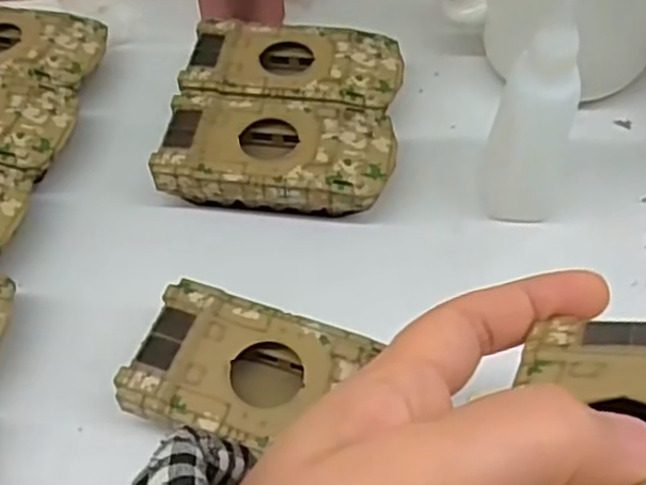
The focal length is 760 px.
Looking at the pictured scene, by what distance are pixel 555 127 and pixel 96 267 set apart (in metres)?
0.184

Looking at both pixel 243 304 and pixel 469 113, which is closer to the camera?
pixel 243 304

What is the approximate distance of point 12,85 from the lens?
0.342 metres

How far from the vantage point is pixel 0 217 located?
30.0 centimetres

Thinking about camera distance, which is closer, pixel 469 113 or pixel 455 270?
pixel 455 270

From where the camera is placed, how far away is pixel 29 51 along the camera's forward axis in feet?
1.171

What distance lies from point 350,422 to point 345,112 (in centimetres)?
19.2

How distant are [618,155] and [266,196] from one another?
0.156m

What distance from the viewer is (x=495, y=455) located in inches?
5.13

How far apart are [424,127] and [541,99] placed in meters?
0.083

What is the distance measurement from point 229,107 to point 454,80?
11.3 centimetres

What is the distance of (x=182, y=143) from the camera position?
1.036 ft

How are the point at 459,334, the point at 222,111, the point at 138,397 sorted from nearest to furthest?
the point at 459,334 < the point at 138,397 < the point at 222,111

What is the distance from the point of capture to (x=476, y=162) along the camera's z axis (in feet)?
1.098

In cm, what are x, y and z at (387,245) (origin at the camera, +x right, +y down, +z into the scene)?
(2.6, 0.1, 31.8)

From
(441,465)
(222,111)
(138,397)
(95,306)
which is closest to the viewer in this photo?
(441,465)

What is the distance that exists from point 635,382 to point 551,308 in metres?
0.035

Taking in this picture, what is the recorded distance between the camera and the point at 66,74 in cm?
35.0

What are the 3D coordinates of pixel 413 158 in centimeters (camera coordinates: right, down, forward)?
(4.0, -3.7, 34.1)

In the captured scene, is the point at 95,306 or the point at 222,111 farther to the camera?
the point at 222,111

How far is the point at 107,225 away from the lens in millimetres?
314

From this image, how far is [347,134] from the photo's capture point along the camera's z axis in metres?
0.320

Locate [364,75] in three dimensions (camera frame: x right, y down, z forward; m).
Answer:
(0.019, -0.075, 0.342)
